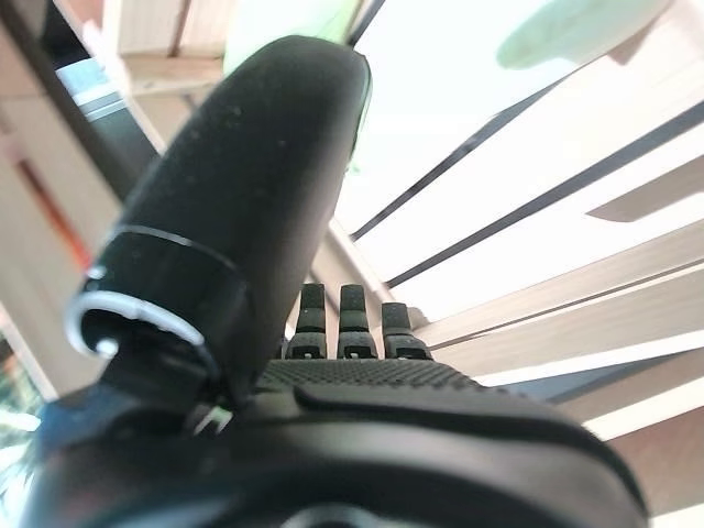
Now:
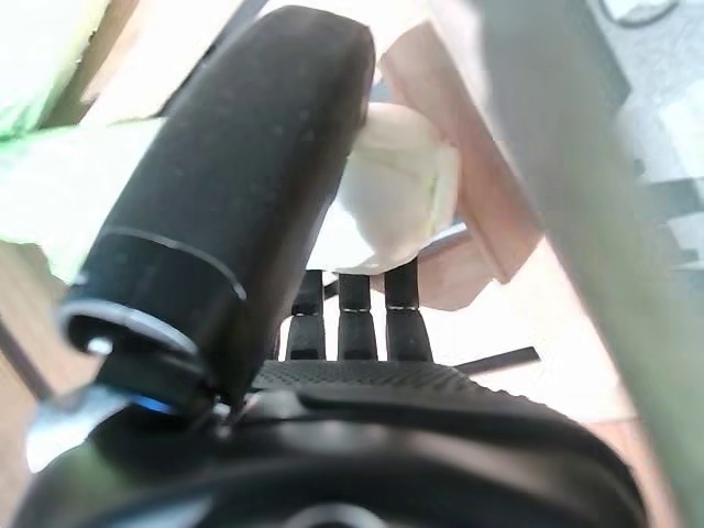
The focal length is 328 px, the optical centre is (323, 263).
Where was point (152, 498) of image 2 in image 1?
on the gripper
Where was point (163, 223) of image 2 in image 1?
moved
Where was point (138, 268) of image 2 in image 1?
on the gripper
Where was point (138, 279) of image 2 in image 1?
on the gripper
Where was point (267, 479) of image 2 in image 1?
on the gripper
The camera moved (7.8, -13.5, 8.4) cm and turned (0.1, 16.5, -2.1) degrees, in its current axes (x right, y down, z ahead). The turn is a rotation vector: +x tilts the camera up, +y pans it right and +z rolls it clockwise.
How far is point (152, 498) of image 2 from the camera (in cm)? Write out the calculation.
In image 1: it moves with the camera, so can't triangulate
Estimated depth ≈ 4.4 cm
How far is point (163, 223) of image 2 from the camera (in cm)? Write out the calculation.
In image 1: it moved, so can't triangulate
Estimated depth ≈ 5.1 cm
